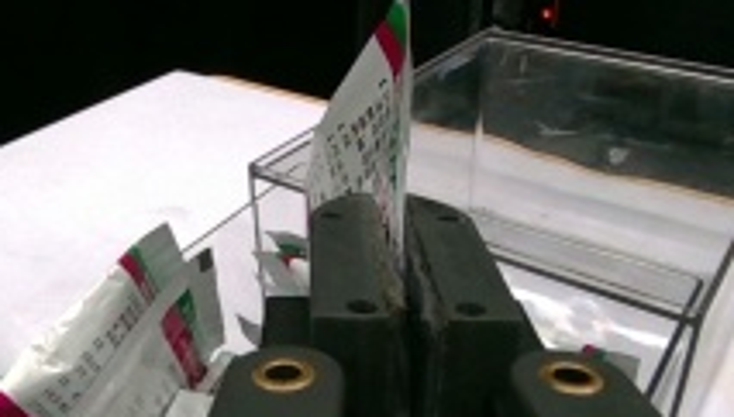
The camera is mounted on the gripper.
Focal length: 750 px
What's farther from the viewpoint: point 442,401 or point 680,346? Answer: point 680,346
What's the distance from my viewpoint to point 642,336? Report lengths in metres. Answer: 0.212 meters
From where the camera stands, is point 687,342 or point 260,67 closer? Answer: point 687,342
I want the one farther from the camera, point 553,125 or point 12,122. Answer: point 12,122
In the actual world, point 260,67 is how far from point 553,125? Report lengths in metres. Answer: 1.306 meters
